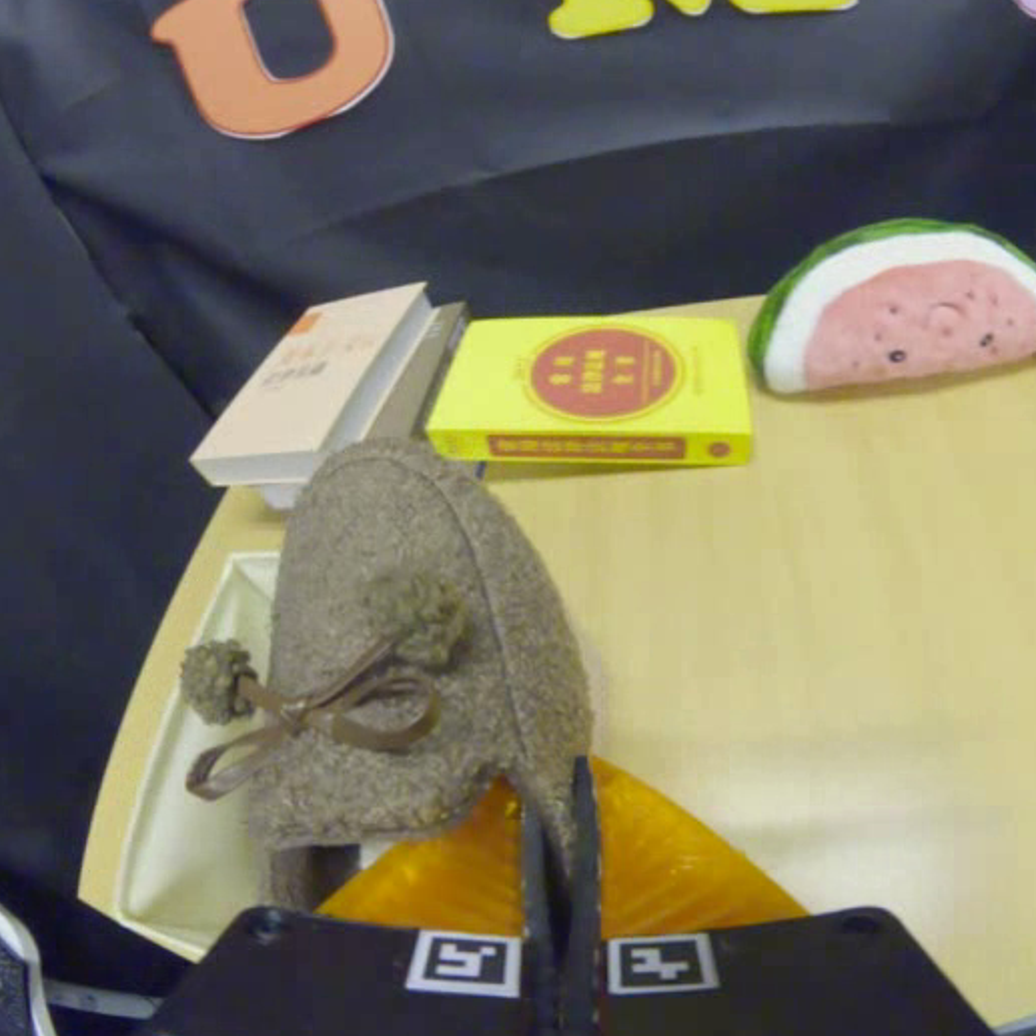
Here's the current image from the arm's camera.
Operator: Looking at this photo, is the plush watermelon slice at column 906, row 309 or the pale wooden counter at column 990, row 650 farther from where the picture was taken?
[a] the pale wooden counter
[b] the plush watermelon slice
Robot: [b] the plush watermelon slice
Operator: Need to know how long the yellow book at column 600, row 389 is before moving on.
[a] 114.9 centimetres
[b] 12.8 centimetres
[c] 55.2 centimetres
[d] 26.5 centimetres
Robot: [d] 26.5 centimetres
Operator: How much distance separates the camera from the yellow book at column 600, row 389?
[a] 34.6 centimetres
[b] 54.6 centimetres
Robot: [b] 54.6 centimetres
